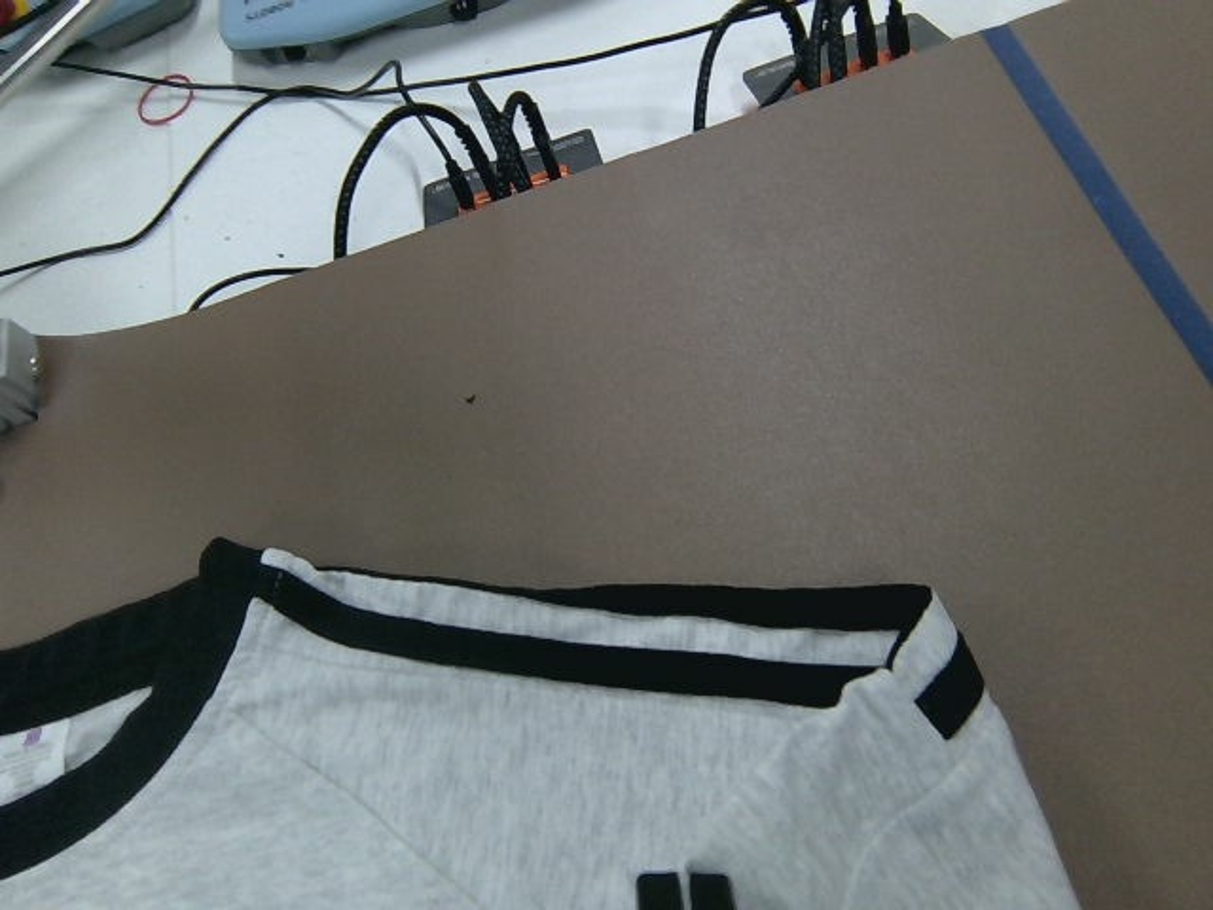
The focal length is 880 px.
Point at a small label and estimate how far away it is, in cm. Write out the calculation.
Position in the image: (31, 753)
Opposite edges: (26, 731), (41, 786)
Apparent size = sqrt((41 - 26)^2 + (786 - 731)^2) = 57 px
True size ≈ 1.8 cm
Distance from the camera = focal length * true size / apparent size = 880 * 1.8 / 57 = 27.8 cm
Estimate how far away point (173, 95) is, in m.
0.57
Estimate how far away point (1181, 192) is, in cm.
27.7
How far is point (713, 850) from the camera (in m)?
0.19
